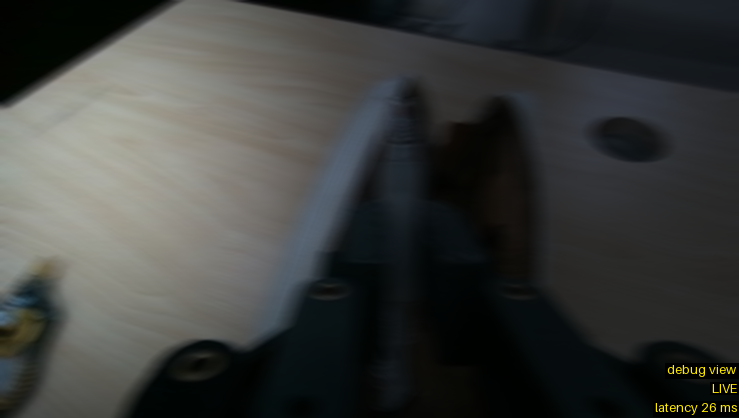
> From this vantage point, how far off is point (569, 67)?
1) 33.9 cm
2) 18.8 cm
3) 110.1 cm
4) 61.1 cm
1
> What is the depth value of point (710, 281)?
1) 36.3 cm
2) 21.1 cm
2
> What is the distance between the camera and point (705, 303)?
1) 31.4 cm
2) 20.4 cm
2
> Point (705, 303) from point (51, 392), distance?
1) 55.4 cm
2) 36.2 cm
2
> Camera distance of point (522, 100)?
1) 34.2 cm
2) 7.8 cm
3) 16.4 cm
3
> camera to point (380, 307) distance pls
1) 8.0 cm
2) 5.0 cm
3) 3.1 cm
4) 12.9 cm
1
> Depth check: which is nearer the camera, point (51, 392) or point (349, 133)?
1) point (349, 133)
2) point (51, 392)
1
